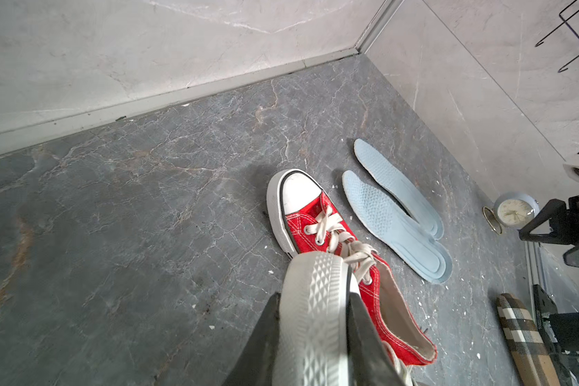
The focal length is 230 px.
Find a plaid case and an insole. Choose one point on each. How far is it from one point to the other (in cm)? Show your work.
Plaid case: pixel (531, 356), depth ≈ 38.7 cm
Insole: pixel (383, 171), depth ≈ 46.2 cm
Difference across the image ≈ 36.7 cm
Depth difference = 46.2 - 38.7 = 7.5 cm
Distance = √(difference across the image² + depth difference²) = √(36.7² + 7.5²) = 37.5 cm
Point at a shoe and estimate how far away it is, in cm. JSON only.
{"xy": [309, 227], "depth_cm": 25.6}
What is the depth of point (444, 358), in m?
0.333
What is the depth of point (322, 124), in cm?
43.8
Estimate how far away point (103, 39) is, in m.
0.216
